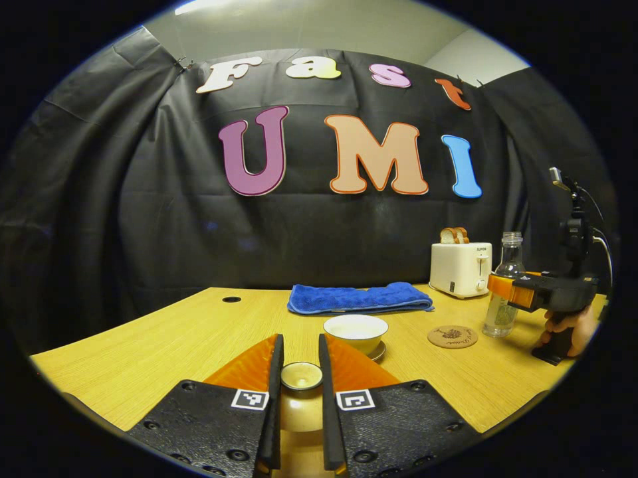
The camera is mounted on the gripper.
Between the folded blue towel at [359, 298] and the wooden table at [143, 351], the lens is nearest to the wooden table.
Given the round coaster at [452, 336] and the surface at [299, 307], the farther one from the lens is the surface at [299, 307].
The folded blue towel at [359, 298] lies at a distance from the uncovered teacup at [355, 330] of about 189 millimetres.
Measured from the camera, the closer of the uncovered teacup at [355, 330] and the surface at [436, 269] is the uncovered teacup at [355, 330].
The estimated distance from the round coaster at [452, 336] to the wooden table at [143, 351] is 489 millimetres.
The distance separating the surface at [192, 243] and the surface at [299, 307] is roughly 449 millimetres.
